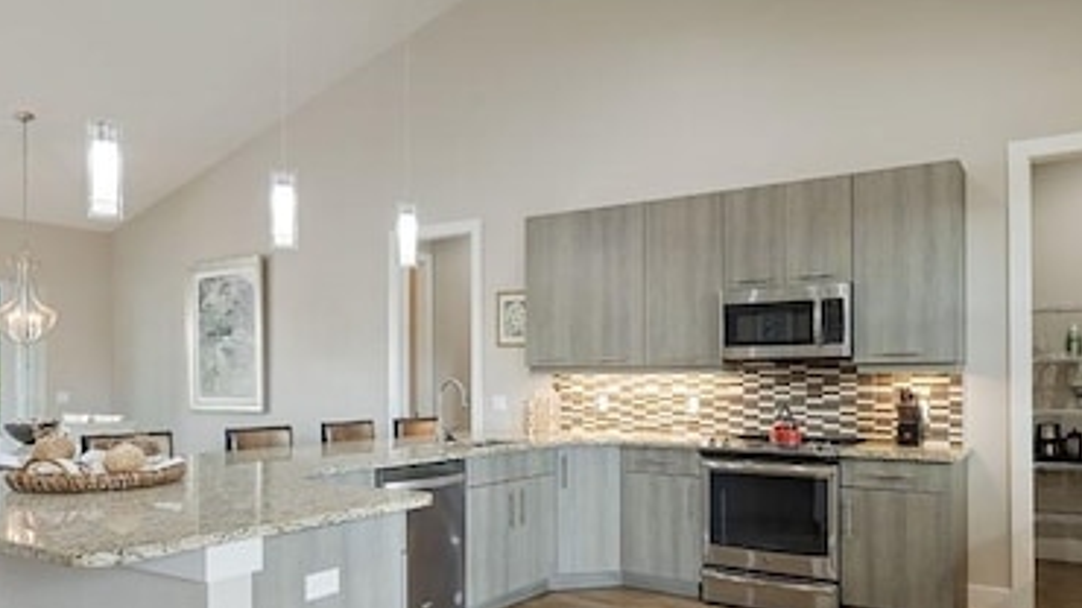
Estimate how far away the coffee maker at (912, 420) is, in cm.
450.0
